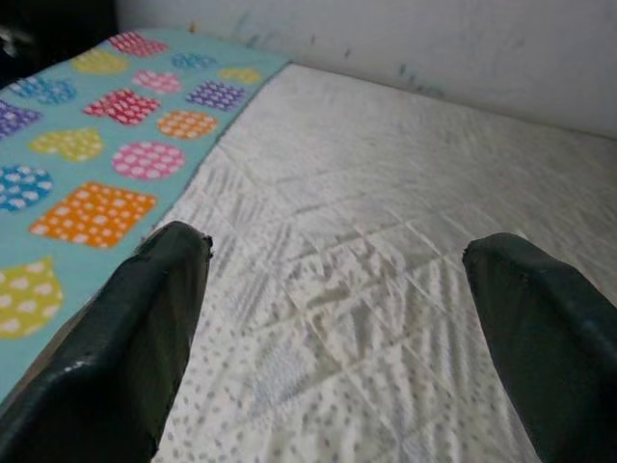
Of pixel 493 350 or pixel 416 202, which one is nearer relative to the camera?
pixel 493 350

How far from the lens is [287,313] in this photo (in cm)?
53.0

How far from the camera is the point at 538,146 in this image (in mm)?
1118

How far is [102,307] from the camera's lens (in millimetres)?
61

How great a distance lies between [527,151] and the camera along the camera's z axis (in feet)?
3.533

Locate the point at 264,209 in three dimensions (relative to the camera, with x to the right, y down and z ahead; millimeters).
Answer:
(-80, -30, 692)

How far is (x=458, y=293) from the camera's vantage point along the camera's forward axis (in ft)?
2.008

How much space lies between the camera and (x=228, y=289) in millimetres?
544

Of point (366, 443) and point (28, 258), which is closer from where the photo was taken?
point (366, 443)

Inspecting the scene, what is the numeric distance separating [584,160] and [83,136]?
1.251m

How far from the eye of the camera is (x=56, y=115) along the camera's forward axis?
2.651 feet

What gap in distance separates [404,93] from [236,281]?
3.137 ft

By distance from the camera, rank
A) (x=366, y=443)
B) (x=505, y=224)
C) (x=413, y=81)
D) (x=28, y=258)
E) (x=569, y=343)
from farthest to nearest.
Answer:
(x=413, y=81) > (x=505, y=224) > (x=28, y=258) > (x=366, y=443) > (x=569, y=343)

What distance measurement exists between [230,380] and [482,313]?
1.326 feet

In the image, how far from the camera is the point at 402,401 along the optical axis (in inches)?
18.10

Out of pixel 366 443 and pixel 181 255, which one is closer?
pixel 181 255

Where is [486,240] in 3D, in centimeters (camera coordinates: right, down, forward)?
(4.3, 0.3, 9.6)

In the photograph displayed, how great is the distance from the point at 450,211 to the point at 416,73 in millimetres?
678

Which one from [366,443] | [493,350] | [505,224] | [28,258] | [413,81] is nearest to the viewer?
[493,350]

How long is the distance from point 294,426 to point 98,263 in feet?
1.120

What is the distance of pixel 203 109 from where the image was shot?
93.2 cm

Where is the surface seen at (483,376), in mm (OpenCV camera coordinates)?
(222, 191, 504)

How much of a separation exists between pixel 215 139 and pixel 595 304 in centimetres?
84.2
